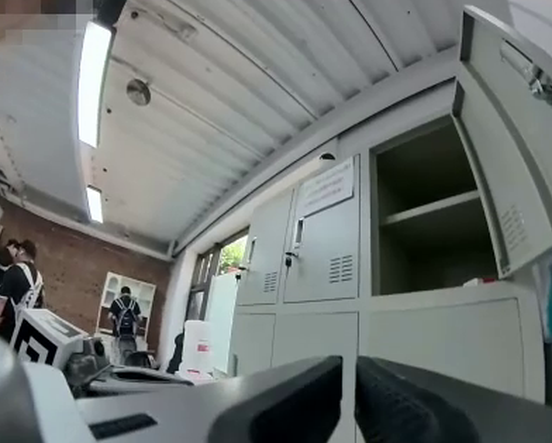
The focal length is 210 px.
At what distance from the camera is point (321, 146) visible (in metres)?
1.67

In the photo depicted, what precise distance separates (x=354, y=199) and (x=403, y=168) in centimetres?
21.4

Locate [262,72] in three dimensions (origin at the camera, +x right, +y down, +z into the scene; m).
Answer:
(-0.152, -1.054, 1.451)

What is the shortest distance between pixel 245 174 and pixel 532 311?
254.9 centimetres

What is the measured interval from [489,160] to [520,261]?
19.5 centimetres

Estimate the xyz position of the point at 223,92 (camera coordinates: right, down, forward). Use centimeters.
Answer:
(-45.5, -99.8, 164.6)

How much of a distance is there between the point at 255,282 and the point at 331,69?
143.7 centimetres

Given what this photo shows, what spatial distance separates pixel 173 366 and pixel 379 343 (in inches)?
107.68

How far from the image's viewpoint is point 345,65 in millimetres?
1256

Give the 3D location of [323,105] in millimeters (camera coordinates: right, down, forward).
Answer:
(316, -913, 1570)

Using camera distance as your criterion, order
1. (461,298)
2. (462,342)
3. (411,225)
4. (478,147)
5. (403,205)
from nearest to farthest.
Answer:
(462,342), (461,298), (478,147), (411,225), (403,205)

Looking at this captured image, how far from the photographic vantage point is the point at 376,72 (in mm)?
1223

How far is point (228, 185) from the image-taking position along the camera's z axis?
8.971 ft

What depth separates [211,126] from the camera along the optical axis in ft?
6.46

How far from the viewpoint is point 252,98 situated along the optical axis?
1650 millimetres

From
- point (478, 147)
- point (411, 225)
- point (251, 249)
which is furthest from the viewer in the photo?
point (251, 249)

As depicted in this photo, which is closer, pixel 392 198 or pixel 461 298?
pixel 461 298

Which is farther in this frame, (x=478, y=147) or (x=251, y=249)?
(x=251, y=249)

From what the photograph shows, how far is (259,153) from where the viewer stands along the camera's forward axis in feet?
7.12

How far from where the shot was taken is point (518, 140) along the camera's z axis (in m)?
0.15

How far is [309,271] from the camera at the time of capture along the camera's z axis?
1.811 ft

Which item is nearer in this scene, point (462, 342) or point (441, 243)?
point (462, 342)

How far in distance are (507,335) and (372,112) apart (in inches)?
59.14
